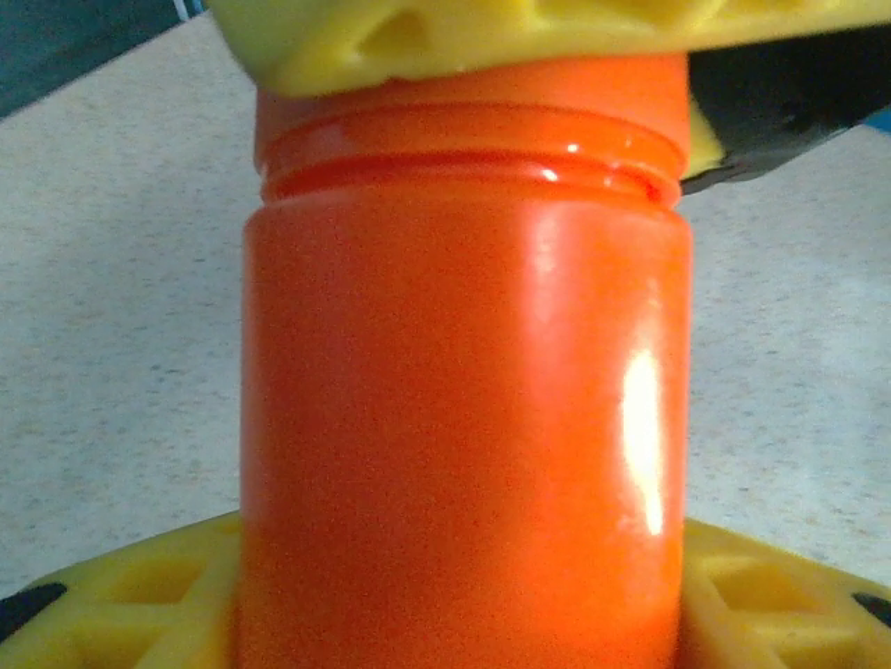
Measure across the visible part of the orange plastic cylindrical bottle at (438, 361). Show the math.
True span ≈ 5.0 cm
Edges: (244, 357), (687, 367)
Span in the image = √((687 - 244)² + (367 - 357)²) = 443 px
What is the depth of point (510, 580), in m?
0.051
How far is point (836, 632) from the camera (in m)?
0.053
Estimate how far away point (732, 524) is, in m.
0.270
